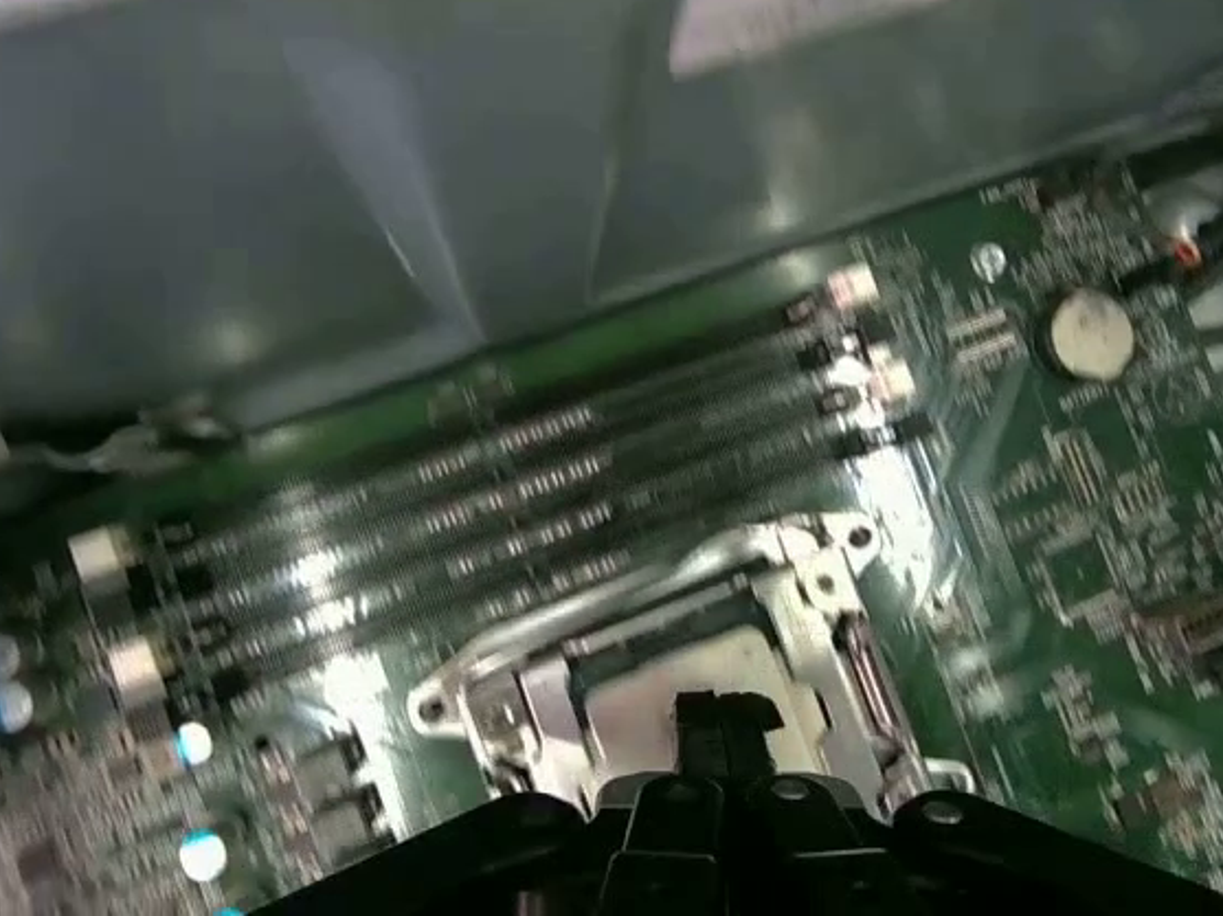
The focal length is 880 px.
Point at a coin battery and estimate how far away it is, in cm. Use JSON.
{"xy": [1087, 328], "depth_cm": 19.3}
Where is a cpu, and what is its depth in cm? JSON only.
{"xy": [670, 664], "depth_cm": 17.1}
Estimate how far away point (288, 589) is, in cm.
16.8
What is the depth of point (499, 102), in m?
0.08
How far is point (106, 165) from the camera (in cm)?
7.2
